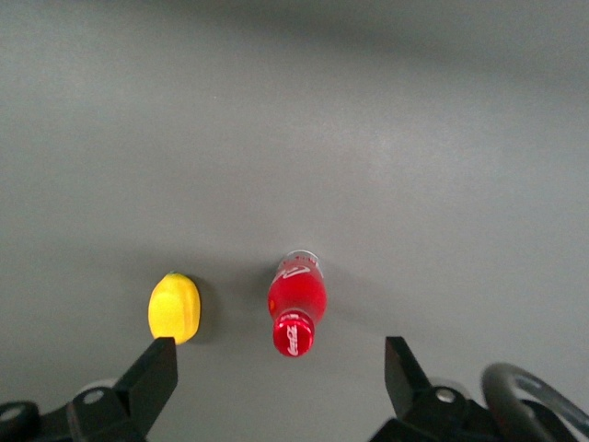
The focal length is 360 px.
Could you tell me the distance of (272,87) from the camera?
0.388 metres

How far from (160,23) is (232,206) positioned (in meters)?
0.214

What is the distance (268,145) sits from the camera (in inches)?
15.55

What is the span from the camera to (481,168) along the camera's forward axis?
39.4 centimetres

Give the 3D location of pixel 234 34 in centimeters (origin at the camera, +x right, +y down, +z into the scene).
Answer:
(-7.0, -20.3, 38.3)

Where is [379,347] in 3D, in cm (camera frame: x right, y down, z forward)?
(9.5, 14.9, 41.7)

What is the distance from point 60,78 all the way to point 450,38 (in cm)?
43.1

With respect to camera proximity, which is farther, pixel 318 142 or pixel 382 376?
pixel 382 376

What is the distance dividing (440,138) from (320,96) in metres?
0.140

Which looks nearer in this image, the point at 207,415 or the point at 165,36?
the point at 165,36

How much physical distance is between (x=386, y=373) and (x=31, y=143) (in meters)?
0.452

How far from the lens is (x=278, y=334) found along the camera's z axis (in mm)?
227

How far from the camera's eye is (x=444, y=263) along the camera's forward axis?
1.331ft

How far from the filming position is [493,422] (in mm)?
93

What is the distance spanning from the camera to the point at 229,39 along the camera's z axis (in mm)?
384

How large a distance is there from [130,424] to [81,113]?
41.1cm

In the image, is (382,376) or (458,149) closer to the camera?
(458,149)

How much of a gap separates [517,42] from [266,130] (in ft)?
0.946

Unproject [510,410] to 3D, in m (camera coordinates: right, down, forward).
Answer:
(0.053, 0.047, 0.088)

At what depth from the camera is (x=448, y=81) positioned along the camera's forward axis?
385 millimetres

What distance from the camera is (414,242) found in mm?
404
